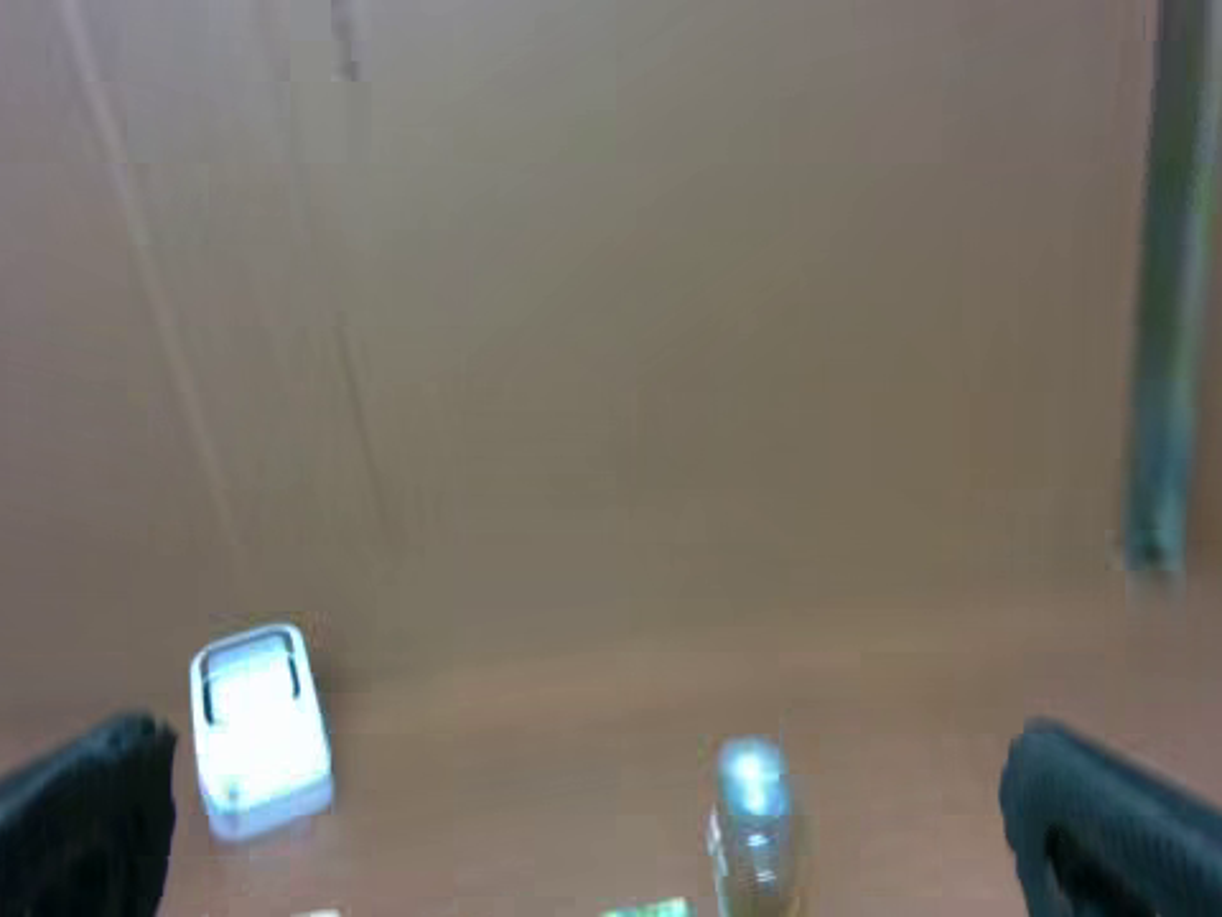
Q1. Work out how far the scanner is from the camera's viewpoint. (Unit: mm)
A1. 634mm

Q2. gripper aperture needed for the scanner in mm?
A2. 96mm

Q3. What's the range from the camera to the bottle in mm?
A3. 351mm

